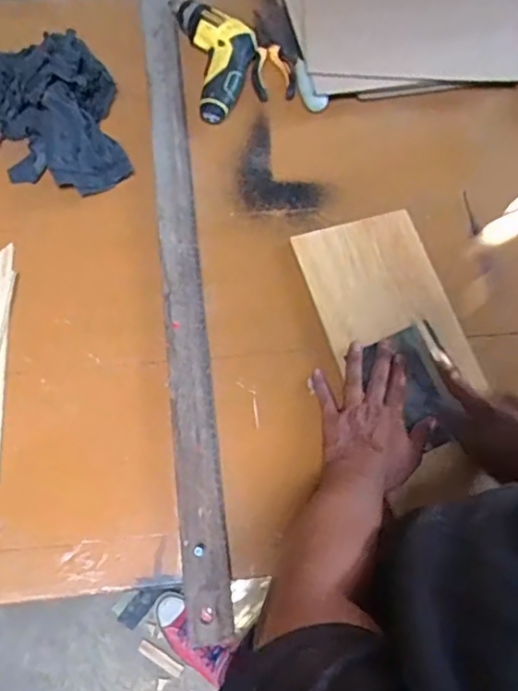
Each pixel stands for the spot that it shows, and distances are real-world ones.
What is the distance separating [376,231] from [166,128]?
298 mm

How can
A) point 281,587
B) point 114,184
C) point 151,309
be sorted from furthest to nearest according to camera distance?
point 114,184 > point 151,309 > point 281,587

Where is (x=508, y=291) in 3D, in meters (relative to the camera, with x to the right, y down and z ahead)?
(0.303, -0.064, 0.762)

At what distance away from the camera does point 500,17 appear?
35.42 inches

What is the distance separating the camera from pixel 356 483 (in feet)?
1.812

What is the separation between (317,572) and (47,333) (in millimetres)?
459

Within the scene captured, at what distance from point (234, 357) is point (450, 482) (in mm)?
279

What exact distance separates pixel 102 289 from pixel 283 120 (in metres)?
0.352

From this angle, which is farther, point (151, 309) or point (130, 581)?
point (151, 309)

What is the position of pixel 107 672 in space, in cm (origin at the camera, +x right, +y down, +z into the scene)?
(-33.2, 71.6, 123.2)

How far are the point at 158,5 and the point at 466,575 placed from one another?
0.874 m

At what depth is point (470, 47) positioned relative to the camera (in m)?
0.910

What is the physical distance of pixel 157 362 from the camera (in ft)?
2.272

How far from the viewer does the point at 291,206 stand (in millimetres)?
793

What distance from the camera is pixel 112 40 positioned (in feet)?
2.746

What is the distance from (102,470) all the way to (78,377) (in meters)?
0.113

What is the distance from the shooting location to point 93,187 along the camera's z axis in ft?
2.515

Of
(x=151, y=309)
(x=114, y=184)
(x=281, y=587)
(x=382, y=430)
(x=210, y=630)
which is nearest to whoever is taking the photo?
(x=281, y=587)

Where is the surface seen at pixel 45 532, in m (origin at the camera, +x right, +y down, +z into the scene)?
(-0.229, 0.201, 0.612)

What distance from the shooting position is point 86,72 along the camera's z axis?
79.3 centimetres

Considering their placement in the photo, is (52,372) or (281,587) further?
(52,372)

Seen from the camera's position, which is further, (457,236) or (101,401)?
(457,236)

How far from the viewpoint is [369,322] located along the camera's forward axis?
72.9cm
